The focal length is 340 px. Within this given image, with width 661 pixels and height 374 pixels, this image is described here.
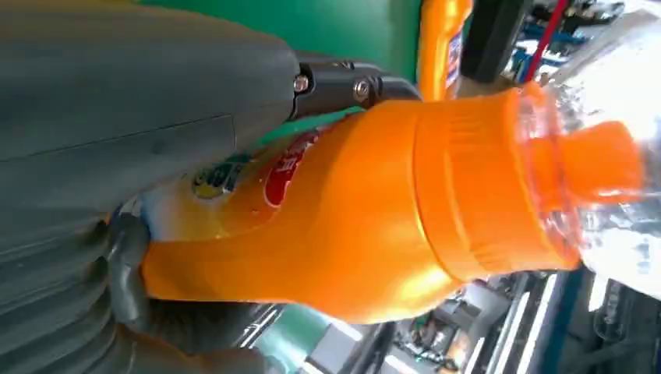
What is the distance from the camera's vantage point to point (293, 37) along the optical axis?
31.5 centimetres

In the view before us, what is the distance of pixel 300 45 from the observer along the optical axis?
0.328 m
